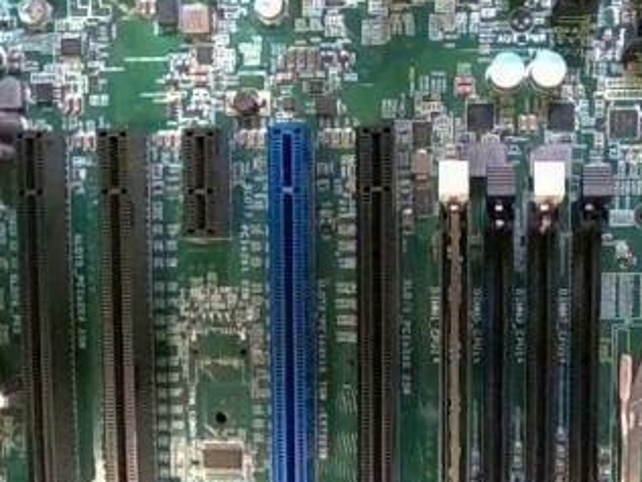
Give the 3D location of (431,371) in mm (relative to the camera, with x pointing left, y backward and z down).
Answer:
(-26, -188, 31)

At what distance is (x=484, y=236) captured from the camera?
18.3 cm

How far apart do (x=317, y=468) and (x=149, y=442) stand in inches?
1.65

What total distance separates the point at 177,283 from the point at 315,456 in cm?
5.4

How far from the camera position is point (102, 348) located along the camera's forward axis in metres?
0.198

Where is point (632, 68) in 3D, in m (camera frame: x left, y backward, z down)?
(-0.072, -0.182, -0.040)

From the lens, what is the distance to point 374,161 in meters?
0.185

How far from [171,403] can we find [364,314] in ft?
0.175

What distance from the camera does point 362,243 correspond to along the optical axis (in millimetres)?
187

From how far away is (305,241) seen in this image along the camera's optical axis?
188 millimetres

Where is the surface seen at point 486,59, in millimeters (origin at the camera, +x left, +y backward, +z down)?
(-39, -187, -42)

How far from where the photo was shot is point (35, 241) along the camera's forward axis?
0.642 ft

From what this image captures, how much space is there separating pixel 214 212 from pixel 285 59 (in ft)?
0.130

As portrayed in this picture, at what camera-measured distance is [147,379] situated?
0.197 m

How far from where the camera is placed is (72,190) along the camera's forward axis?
0.202m

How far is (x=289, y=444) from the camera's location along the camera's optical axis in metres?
0.188

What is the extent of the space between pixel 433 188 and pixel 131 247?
0.072 meters
